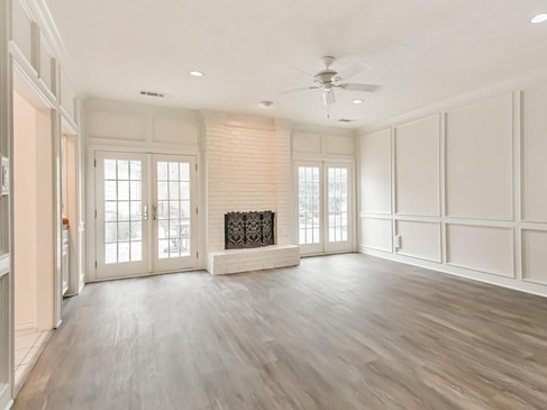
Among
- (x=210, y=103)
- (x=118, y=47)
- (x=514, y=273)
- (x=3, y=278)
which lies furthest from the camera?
(x=210, y=103)

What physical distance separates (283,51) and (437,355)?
323cm

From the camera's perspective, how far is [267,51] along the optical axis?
136 inches

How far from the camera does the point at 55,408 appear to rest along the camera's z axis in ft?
7.34

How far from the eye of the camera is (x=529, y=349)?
257 centimetres

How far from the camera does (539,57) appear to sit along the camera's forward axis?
3424 millimetres

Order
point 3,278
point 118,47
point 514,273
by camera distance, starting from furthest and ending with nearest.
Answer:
1. point 514,273
2. point 118,47
3. point 3,278

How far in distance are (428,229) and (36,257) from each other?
18.1ft

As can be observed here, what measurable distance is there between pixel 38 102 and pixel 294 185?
461 centimetres

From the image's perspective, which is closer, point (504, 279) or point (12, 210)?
point (12, 210)

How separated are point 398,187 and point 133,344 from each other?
5138 millimetres

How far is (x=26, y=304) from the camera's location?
359 centimetres

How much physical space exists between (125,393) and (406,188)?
17.7 ft

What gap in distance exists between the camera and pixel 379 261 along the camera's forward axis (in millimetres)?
6372

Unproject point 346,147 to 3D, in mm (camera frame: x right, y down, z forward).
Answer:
(1714, -1329, 7417)

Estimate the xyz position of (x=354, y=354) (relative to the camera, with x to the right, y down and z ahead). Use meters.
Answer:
(0.68, 1.24, 2.69)

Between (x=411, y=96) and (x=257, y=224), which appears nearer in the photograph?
(x=411, y=96)

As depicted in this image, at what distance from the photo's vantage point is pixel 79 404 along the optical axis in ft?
7.38

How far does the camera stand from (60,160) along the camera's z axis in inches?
143

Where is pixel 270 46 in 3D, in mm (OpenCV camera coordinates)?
(-21, -1632, 3358)

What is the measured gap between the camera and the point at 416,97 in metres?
4.95

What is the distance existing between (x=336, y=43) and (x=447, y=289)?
353 centimetres
